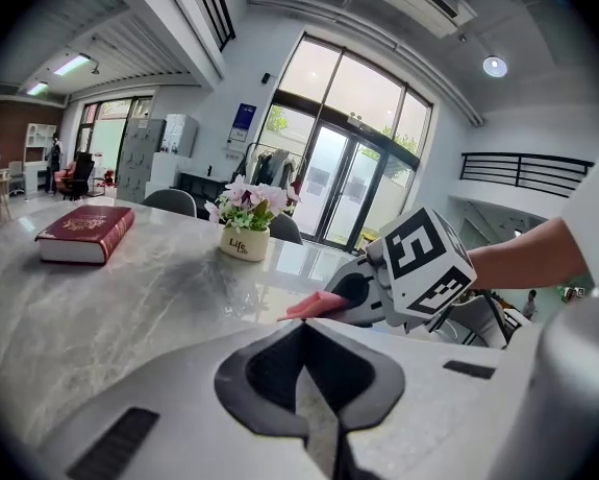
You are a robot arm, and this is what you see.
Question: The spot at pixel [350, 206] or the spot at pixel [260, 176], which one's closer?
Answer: The spot at pixel [260, 176].

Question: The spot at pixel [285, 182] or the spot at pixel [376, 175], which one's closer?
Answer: The spot at pixel [285, 182].

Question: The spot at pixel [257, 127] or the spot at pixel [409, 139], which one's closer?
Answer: The spot at pixel [257, 127].

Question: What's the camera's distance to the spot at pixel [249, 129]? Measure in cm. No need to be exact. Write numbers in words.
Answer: Two hundred thirty-eight centimetres.

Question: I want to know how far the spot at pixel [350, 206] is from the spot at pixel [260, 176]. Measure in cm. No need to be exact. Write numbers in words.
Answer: One hundred ninety-six centimetres.

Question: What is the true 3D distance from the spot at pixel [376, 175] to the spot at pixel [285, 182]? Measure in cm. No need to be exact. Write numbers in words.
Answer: Two hundred eight centimetres.

